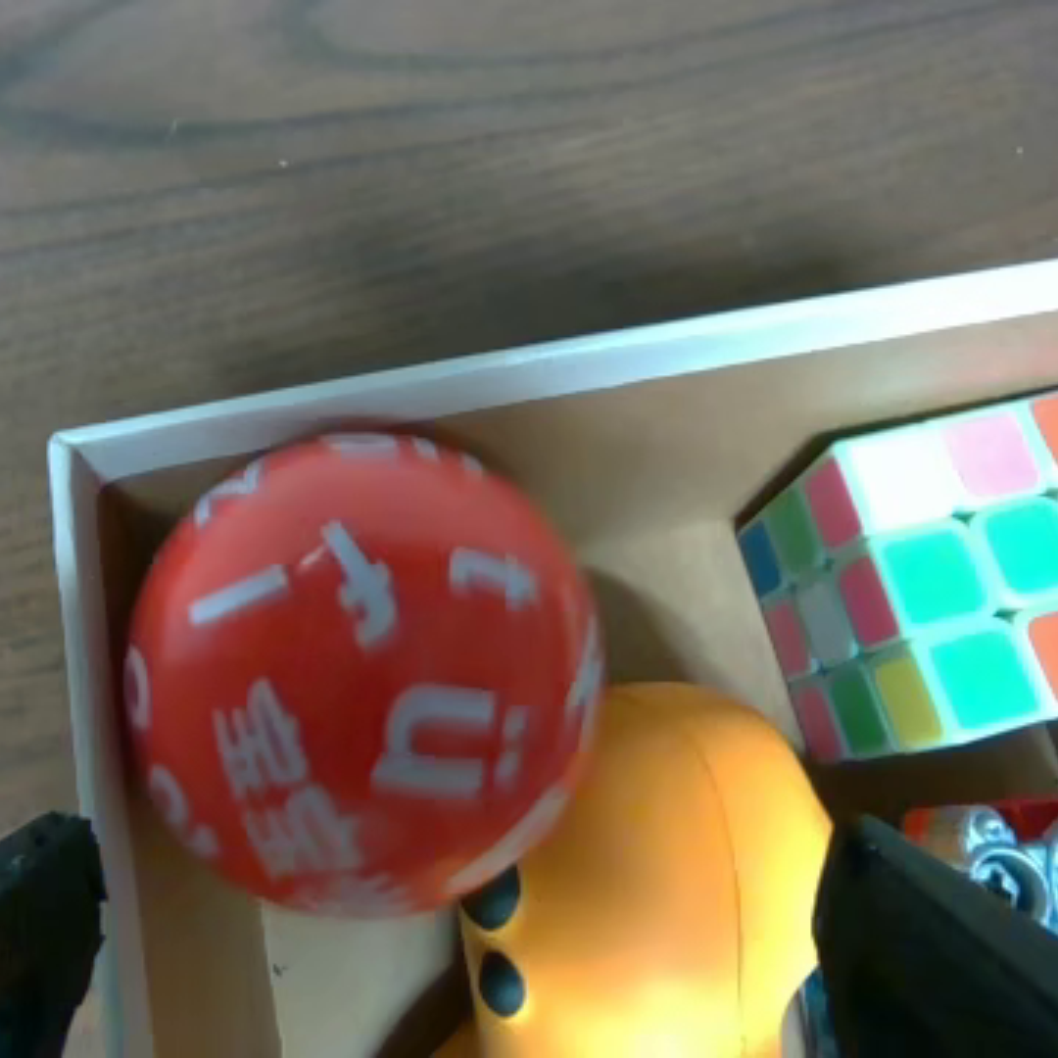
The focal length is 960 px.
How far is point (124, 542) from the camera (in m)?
0.133
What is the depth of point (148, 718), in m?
0.109
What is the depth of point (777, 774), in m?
0.157
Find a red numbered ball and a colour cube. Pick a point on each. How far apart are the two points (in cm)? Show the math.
Red numbered ball: at (365, 665), depth ≈ 10.4 cm
Colour cube: at (974, 577), depth ≈ 16.6 cm
Difference across the image ≈ 10.1 cm
Depth difference = 16.6 − 10.4 = 6.2 cm
Distance = √(difference across the image² + depth difference²) = √(10.1² + 6.2²) = 11.9 cm
